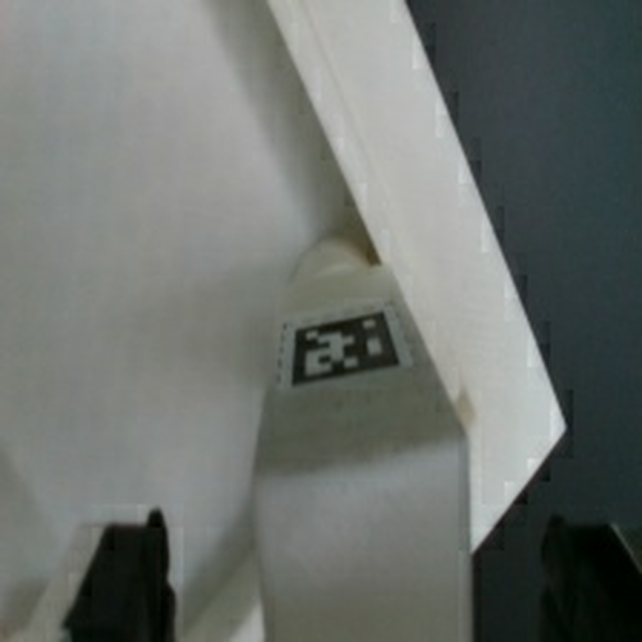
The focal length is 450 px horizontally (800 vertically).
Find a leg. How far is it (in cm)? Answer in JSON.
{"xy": [359, 431], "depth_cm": 6.8}
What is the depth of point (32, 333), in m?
0.144
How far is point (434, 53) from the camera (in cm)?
14.1
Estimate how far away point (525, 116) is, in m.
0.146
